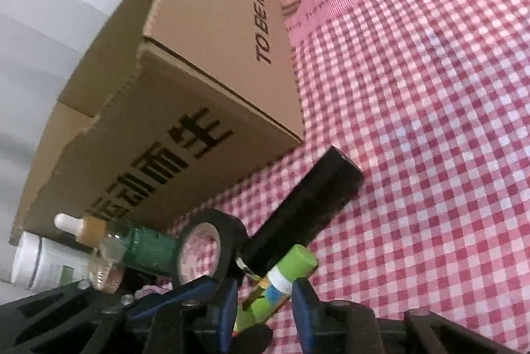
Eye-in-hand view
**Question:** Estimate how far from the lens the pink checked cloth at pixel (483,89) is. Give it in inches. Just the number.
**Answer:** 5.4

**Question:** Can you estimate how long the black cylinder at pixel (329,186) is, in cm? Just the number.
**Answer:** 7.6

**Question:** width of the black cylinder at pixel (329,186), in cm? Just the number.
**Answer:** 2.4

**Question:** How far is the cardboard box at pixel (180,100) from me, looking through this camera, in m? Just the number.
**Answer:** 0.171

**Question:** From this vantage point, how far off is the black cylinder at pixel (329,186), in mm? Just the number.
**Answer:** 170

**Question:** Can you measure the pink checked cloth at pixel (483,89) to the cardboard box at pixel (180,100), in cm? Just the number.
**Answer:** 14.4

